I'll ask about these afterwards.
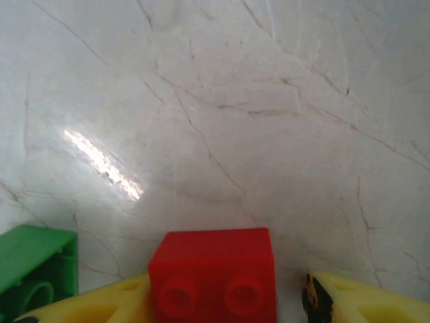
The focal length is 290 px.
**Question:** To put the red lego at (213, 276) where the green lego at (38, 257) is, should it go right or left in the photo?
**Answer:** left

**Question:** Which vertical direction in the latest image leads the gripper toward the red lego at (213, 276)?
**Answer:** up

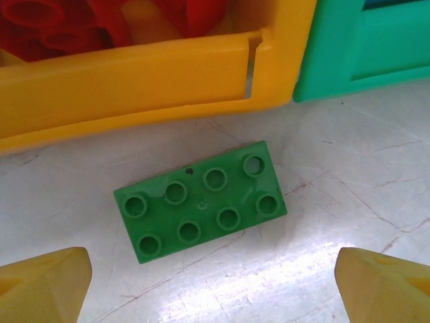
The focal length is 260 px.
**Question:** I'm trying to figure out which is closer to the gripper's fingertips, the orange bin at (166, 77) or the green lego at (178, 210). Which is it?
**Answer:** green lego

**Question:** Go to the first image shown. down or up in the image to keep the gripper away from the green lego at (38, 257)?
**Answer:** down

